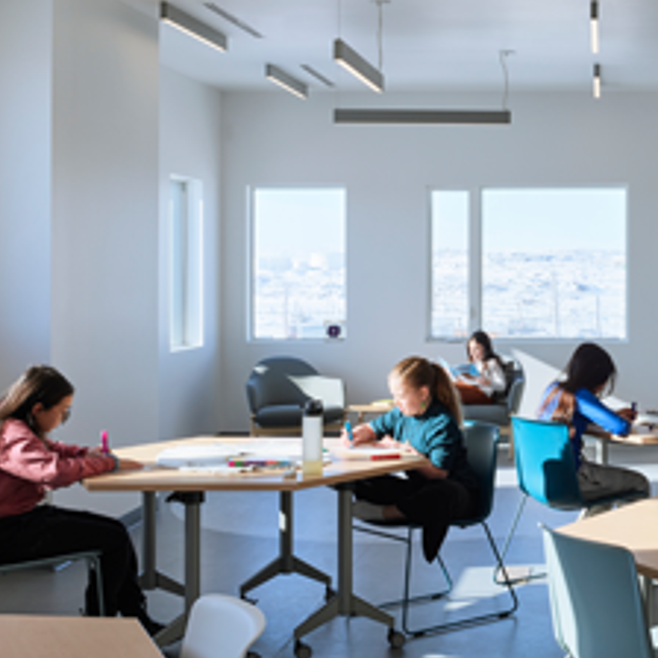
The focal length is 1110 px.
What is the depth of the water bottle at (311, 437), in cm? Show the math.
Opposite edges: (312, 398), (312, 477)
Real span ≈ 31.2 cm
Apparent span = 477 − 398 = 79 px
Distance from the camera = focal length × real span / apparent span = 1110 × 31.2 / 79 = 438.4 cm
